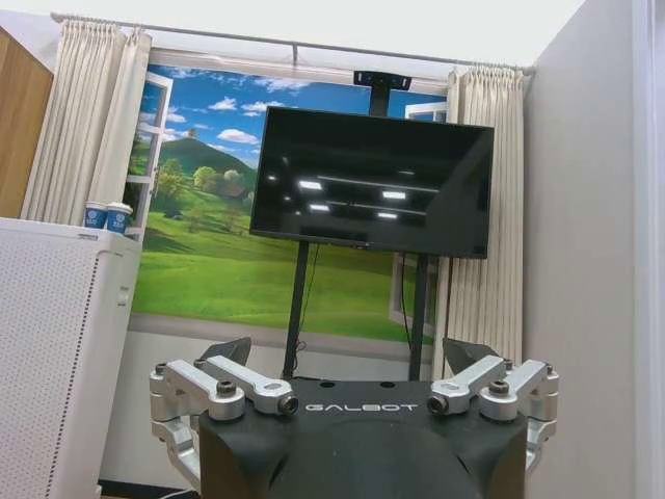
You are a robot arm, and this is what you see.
How far is point column 376, row 243 from me, looking through this camera? In m, please. Digits only.

1.63

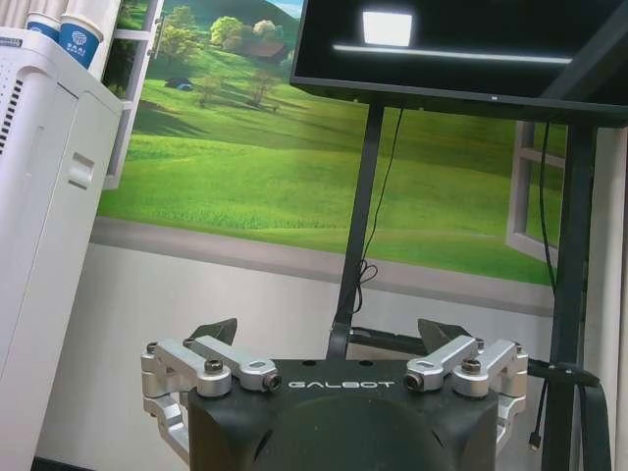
How far is point column 605, row 196 from me, looking through this camera? In m, please. Digits only.

0.95

